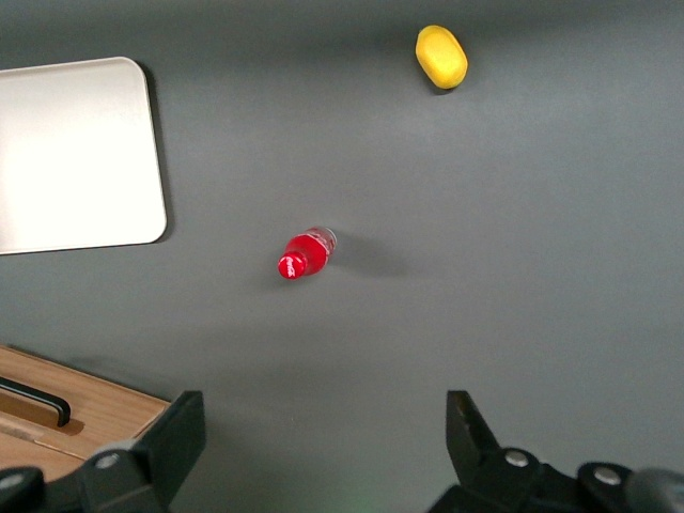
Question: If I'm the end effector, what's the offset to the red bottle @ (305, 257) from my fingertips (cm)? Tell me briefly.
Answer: It's 3.7cm left, 1.6cm up and 29.0cm forward.

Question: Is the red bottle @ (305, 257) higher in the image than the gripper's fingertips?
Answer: Yes.

